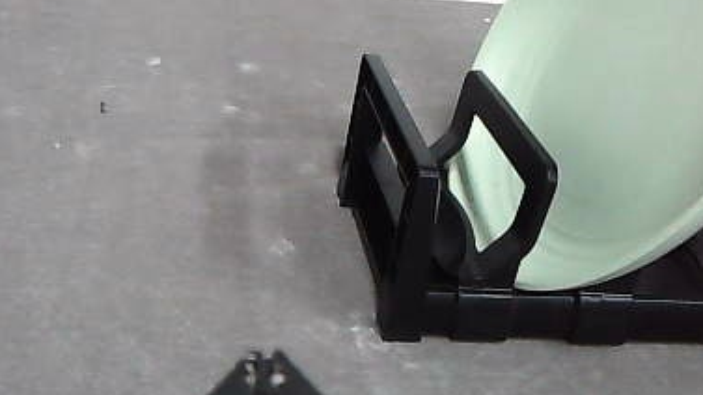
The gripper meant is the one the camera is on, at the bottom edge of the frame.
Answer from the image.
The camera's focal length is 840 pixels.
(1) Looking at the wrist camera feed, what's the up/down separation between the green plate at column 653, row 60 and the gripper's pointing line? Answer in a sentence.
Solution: The up/down offset of the green plate at column 653, row 60 from the tool axis, in the gripper's frame, is 0.5 centimeters up.
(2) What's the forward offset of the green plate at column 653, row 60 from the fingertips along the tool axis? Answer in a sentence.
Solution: The fingertips would come level with the green plate at column 653, row 60 after a forward move of 24.3 centimeters.
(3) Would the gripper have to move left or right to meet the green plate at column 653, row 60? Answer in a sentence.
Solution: Aligning the TCP with the green plate at column 653, row 60 requires a shift to the right.
